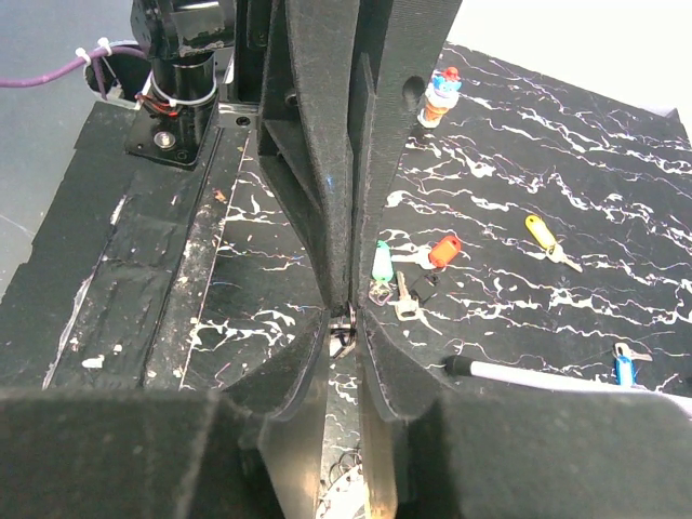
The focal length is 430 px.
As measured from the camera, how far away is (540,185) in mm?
567

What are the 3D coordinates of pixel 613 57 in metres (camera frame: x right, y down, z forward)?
(0.439, -0.339, 0.689)

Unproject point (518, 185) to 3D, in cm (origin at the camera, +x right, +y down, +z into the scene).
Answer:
(22.6, -10.3, 55.5)

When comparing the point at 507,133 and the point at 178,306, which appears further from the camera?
the point at 507,133

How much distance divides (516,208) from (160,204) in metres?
0.417

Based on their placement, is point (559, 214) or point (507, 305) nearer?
point (507, 305)

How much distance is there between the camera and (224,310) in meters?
0.383

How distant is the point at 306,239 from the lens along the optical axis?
164mm

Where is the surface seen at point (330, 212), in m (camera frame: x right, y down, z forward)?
(-0.005, -0.017, 0.139)

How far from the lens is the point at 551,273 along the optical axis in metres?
0.509

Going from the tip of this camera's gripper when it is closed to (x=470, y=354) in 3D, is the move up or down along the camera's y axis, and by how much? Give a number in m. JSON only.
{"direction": "down", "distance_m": 0.073}

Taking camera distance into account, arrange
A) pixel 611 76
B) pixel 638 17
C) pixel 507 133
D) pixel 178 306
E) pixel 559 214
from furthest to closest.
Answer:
pixel 611 76 → pixel 638 17 → pixel 507 133 → pixel 559 214 → pixel 178 306

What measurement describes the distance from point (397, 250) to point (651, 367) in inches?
13.12

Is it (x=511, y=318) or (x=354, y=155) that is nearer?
(x=354, y=155)

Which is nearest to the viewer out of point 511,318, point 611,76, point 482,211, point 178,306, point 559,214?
point 178,306

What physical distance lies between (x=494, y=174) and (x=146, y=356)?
45.5 cm

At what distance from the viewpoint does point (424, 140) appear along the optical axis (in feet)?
1.779

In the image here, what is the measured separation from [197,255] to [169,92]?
177mm

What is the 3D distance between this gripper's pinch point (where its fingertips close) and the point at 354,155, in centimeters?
5.6

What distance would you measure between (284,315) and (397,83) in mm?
296

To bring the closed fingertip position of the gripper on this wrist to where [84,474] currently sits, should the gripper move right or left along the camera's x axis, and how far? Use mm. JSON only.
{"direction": "left", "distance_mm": 17}

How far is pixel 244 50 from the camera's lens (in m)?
0.159

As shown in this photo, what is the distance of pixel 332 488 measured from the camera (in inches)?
13.53

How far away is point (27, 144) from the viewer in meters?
0.396

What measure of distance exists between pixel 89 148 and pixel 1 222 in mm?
102

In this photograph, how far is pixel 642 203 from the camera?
0.613 m

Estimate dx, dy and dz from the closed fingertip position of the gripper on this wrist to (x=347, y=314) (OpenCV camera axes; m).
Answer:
(0.002, -0.002, 0.002)
